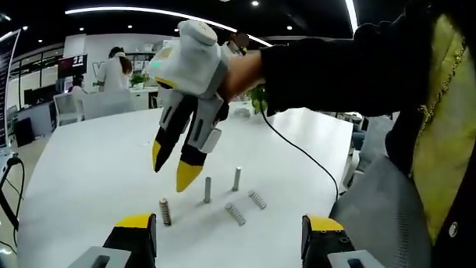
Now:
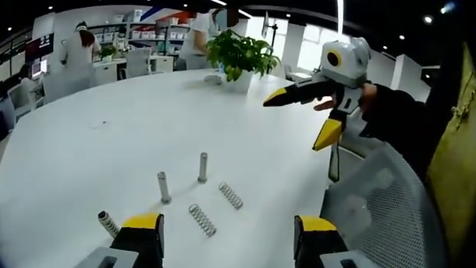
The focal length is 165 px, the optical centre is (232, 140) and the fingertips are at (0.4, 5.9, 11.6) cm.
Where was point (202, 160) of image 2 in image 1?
[237, 172]
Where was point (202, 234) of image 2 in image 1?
[234, 224]
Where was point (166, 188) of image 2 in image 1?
[209, 191]
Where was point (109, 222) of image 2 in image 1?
[167, 210]
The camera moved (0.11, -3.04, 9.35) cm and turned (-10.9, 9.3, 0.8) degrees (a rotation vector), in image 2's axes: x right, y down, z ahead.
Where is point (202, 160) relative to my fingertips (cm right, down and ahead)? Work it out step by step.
Match in image 1: (237, 172)
Lens distortion: small
Corrected for the turn = (237, 172) rotated by (10.9, -9.3, -0.8) degrees = (210, 140)
Disparity in y = 140 - 160 = -20 px
Pixels from centre = 140 - 140 = 0 px
Depth = (focal length × move down - pixels from centre × move ahead) / disparity = (165 × (-3.04) - 0 × 9.35) / (-20) = (-501.6 - 0) / (-20) = -501.6 / (-20) = 25.1 cm
Right of the camera = (x - centre x) × depth / focal length = (202 - 232) × 25.1 / 165 = -4.6 cm
Down from the camera = (y - centre y) × depth / focal length = (160 - 140) × 25.1 / 165 = 3.0 cm
From the fingertips = (right, down, depth) - fingertips = (-4.6, 3.0, 25.1) - (0.4, 5.9, 11.6) = (-5.0, -2.9, 13.5) cm
Between the fingers? no
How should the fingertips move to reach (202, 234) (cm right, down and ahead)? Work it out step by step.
Match in image 1: (234, 224)
Lens distortion: noticeable, but triangulation still works here
Corrected for the turn = (234, 224) rotated by (10.9, -9.3, -0.8) degrees = (209, 188)
Disparity in y = 188 - 234 = -46 px
Pixels from centre = 188 - 140 = 48 px
Depth = (focal length × move down - pixels from centre × move ahead) / disparity = (165 × (-3.04) - 48 × 9.35) / (-46) = (-501.6 - 448.8) / (-46) = -950.4 / (-46) = 20.7 cm
Right of the camera ≈ -4.4 cm
Down from the camera ≈ 13.4 cm
From the fingertips = (right, down, depth) - fingertips = (-4.4, 13.4, 20.7) - (0.4, 5.9, 11.6) = (-4.8, 7.5, 9.1) cm
Between the fingers? no
